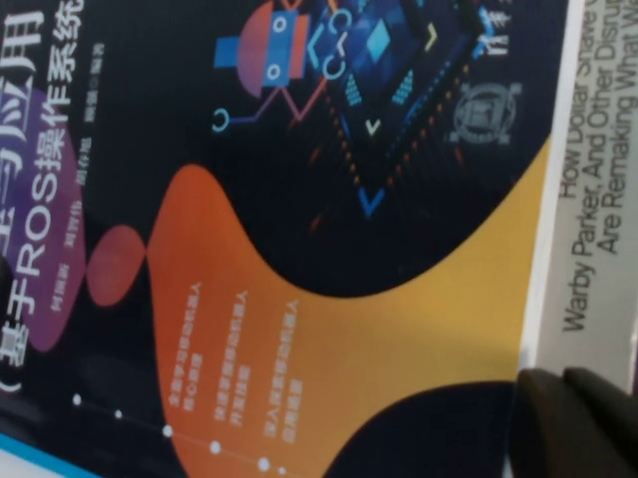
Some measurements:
distance pixel (96,112) and pixel (206,385)
Give it in centimeters. Round it. Answer: Approximately 10 centimeters.
distance pixel (603,463) and pixel (183,312)
Give it in centimeters. Round it. Answer: Approximately 12 centimeters.
distance pixel (290,463) and pixel (479,274)
Give it in centimeters. Round it. Answer: Approximately 7 centimeters.
Looking at this photo, what's the depth of pixel (96,112), in centimeters? Round it. Answer: I'd estimate 20 centimeters.
